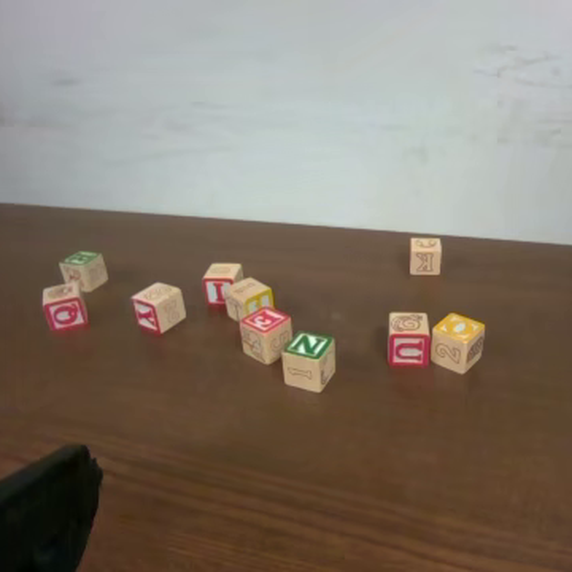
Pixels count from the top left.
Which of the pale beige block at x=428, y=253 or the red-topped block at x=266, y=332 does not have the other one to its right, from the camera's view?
the pale beige block

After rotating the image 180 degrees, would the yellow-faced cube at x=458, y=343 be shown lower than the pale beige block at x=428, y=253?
no

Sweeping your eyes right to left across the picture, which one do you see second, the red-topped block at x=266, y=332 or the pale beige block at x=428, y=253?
the red-topped block

